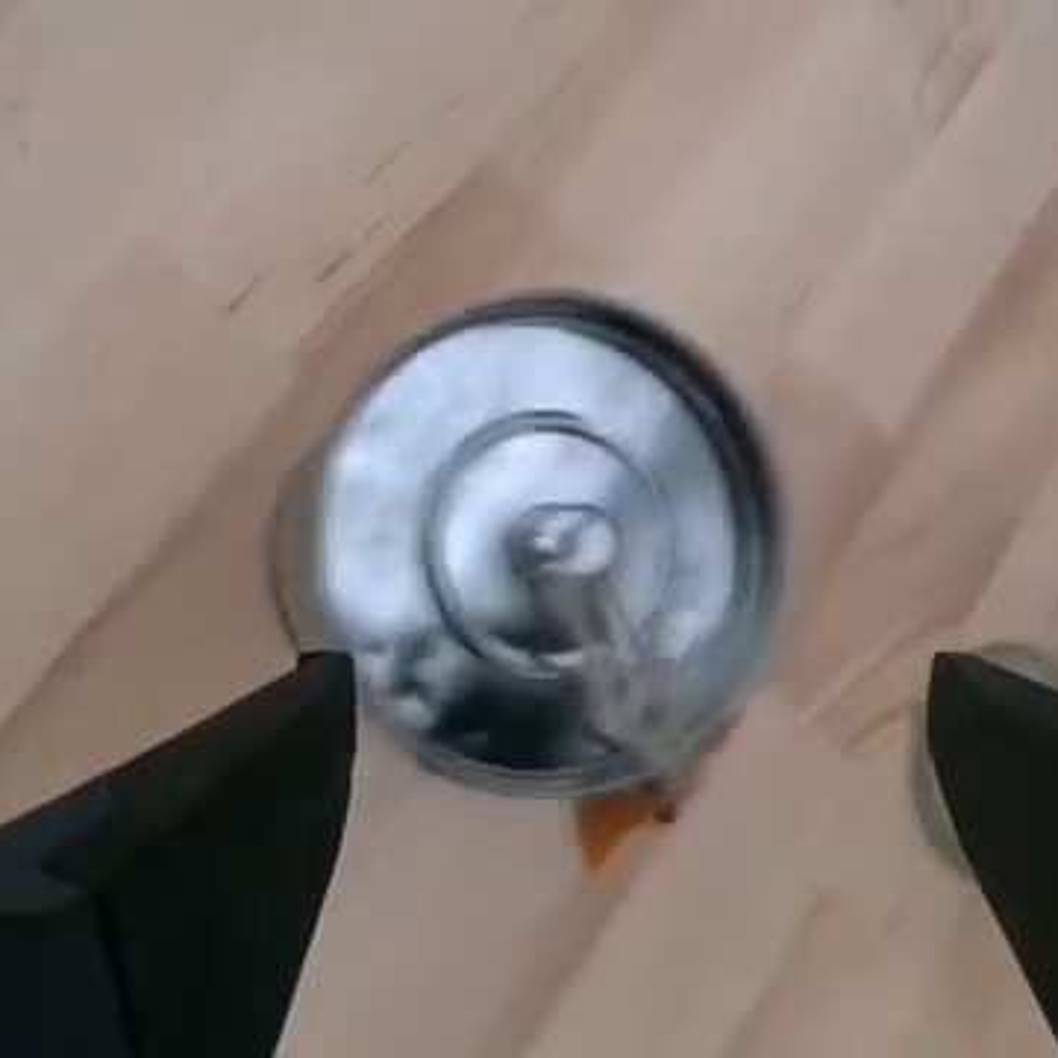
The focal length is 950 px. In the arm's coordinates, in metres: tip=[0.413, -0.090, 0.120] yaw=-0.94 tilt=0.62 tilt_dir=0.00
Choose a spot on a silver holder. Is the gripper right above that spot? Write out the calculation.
Silver holder: at (536, 545)
Going straight down, the gripper lands at: (547, 697)
Gap right in the picture ≈ -0.003 m
Gap up in the picture ≈ 0.023 m
Picture right, in the arm's axes = (cos(yaw), sin(yaw)) = (cos(-0.94), sin(-0.94)) = (0.590, -0.808)
Picture up, in the arm's axes = (-sin(yaw), cos(yaw)) = (0.808, 0.590)
Move = gap right × picture right + gap up × picture up = -0.003 × (0.590, -0.808) + 0.023 × (0.808, 0.590) = (0.017, 0.016) m
Target = tip + move = (0.413, -0.090) + (0.017, 0.016) = (0.430, -0.074) m
Length of the move = √(0.017² + 0.016²) = 0.023 m
Lined up (within 0.02 m)? 0.023 ≥ 0.02, so no
